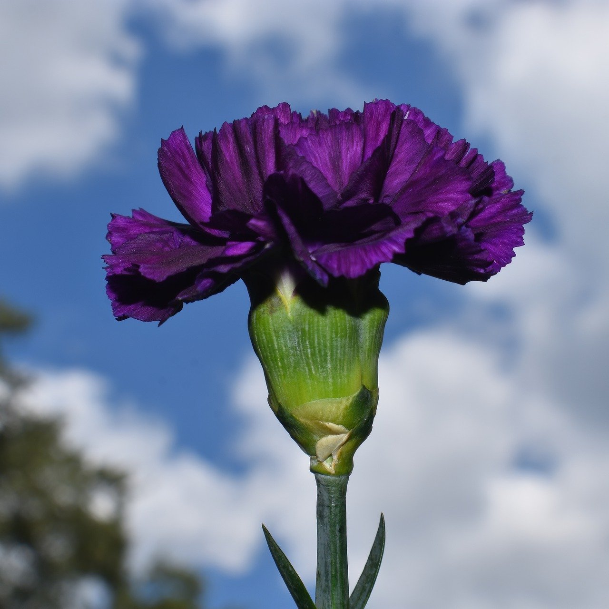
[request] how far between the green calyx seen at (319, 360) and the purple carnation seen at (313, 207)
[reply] 0.023 m
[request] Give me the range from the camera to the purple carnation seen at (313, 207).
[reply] 0.176 m
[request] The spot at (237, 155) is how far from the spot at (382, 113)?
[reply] 0.023 m
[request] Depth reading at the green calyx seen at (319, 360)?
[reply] 0.179 m
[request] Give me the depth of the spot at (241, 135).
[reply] 0.184 m
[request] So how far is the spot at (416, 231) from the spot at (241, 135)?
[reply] 0.031 m
